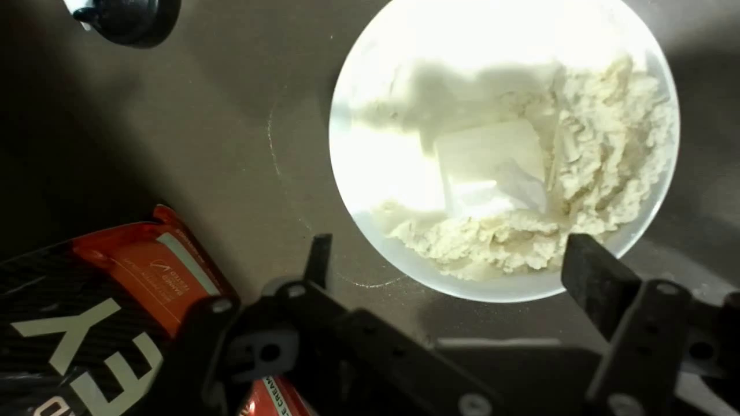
<question>I want to know how far the spot at (x=324, y=69) is from the camera.
[A] 5.8 cm
[B] 17.5 cm
[C] 30.2 cm
[D] 10.1 cm</question>
<answer>C</answer>
<question>Estimate the distance from the camera to the spot at (x=487, y=330).
[A] 30.7 cm
[B] 44.8 cm
[C] 21.0 cm</question>
<answer>A</answer>
<question>I'm trying to figure out if the spot at (x=389, y=19) or the spot at (x=670, y=207) is closer to the camera. Which?
[A] the spot at (x=389, y=19)
[B] the spot at (x=670, y=207)</question>
<answer>A</answer>
<question>Given 90 cm, is the spot at (x=96, y=221) nearer the camera than that?
[A] Yes
[B] No</question>
<answer>A</answer>
<question>Work out whether the spot at (x=204, y=340) or the spot at (x=577, y=112) is the more distant one.
[A] the spot at (x=204, y=340)
[B] the spot at (x=577, y=112)</question>
<answer>B</answer>
<question>Estimate, in the real 3D scene, the distance from the spot at (x=670, y=207) to the spot at (x=389, y=19).
[A] 40.3 cm
[B] 18.9 cm
[C] 4.2 cm
[D] 8.9 cm</question>
<answer>B</answer>
<question>distance from the spot at (x=487, y=330) to the spot at (x=324, y=69)?
[A] 22.1 cm
[B] 54.1 cm
[C] 34.5 cm</question>
<answer>A</answer>
